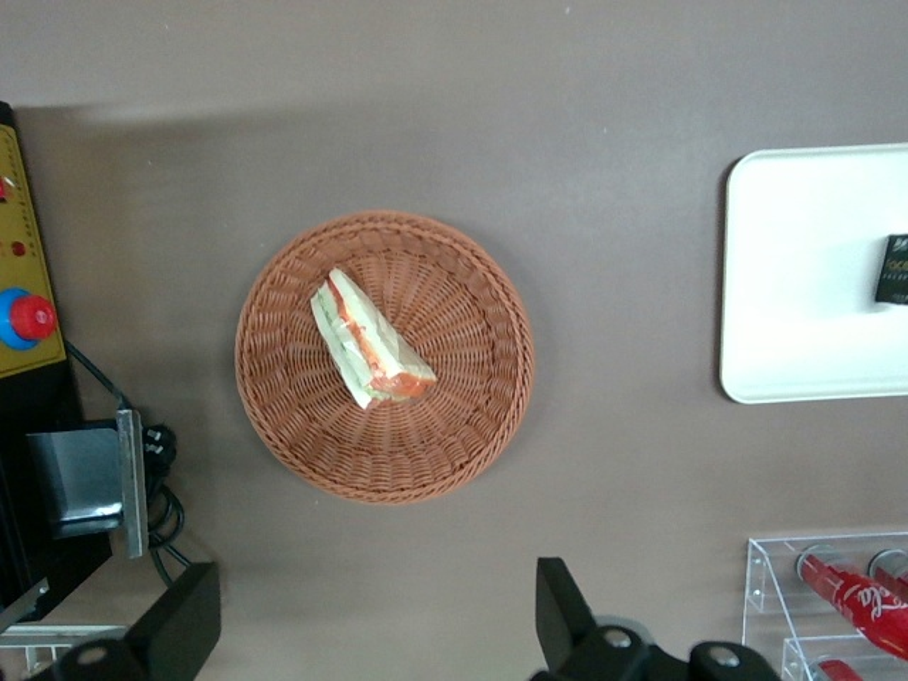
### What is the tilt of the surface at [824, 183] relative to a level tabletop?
Roughly 0°.

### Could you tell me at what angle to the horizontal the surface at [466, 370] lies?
Roughly 3°.

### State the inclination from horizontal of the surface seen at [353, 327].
Roughly 41°.

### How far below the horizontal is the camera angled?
Roughly 80°.

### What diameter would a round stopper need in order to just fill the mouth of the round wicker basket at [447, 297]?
Roughly 27.5 centimeters.

